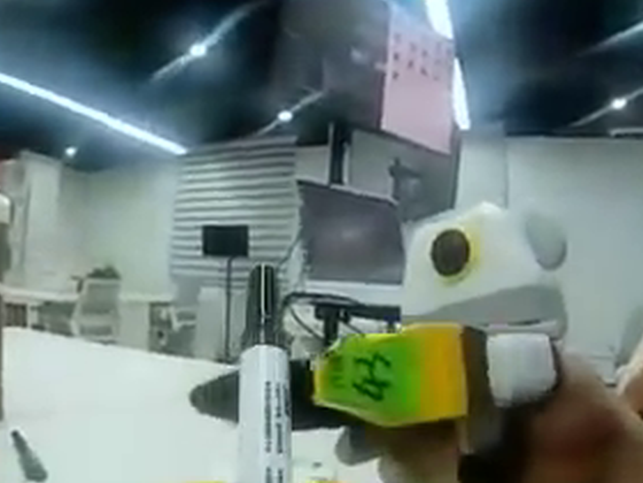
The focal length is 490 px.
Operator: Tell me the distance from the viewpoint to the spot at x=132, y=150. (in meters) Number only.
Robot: 5.517
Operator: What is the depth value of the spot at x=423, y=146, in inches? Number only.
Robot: 46.6
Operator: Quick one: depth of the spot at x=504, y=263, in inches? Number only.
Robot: 8.2
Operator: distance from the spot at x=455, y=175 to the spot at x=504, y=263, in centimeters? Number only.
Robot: 163.0
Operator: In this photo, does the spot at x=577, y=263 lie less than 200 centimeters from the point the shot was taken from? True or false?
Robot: false
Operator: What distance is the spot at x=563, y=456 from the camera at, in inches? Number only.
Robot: 7.6
